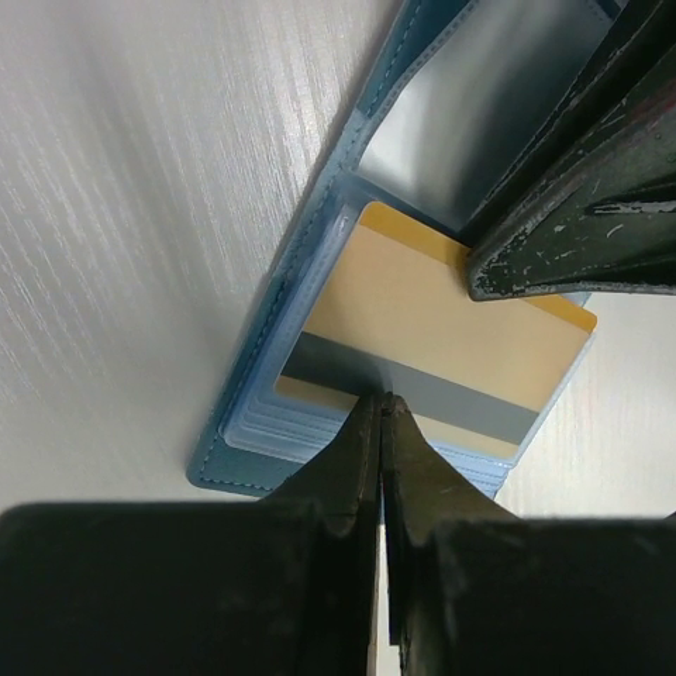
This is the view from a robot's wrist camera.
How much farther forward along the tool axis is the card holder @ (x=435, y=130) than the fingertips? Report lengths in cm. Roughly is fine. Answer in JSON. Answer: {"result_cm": 4}
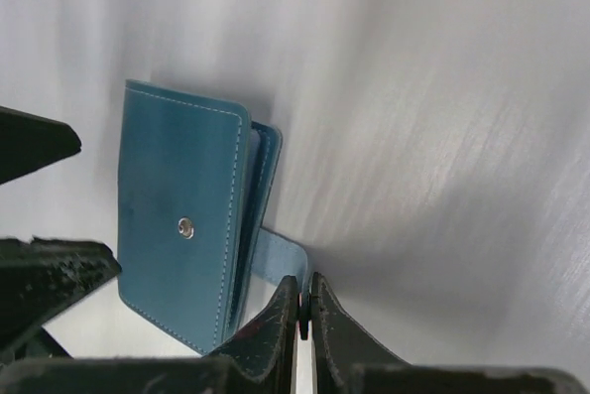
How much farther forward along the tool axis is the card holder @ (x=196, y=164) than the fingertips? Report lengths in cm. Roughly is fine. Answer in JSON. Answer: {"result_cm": 4}
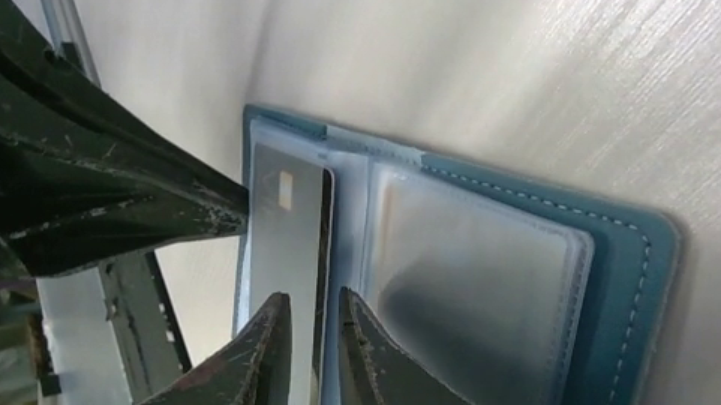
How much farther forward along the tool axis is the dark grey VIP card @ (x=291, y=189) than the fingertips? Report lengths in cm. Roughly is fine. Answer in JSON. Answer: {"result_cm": 4}
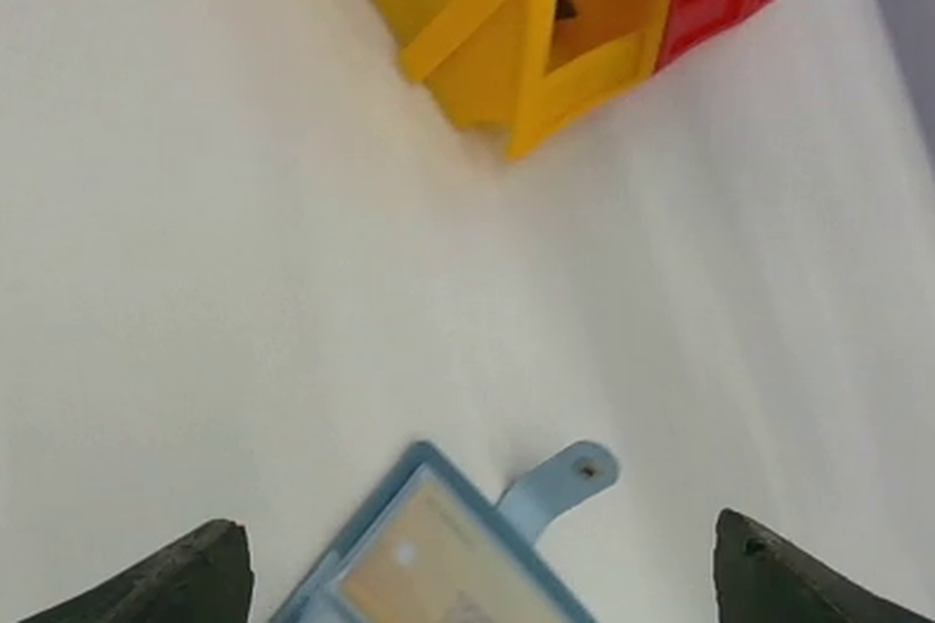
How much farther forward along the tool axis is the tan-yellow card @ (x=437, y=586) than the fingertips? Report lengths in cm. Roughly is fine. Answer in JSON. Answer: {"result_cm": 8}
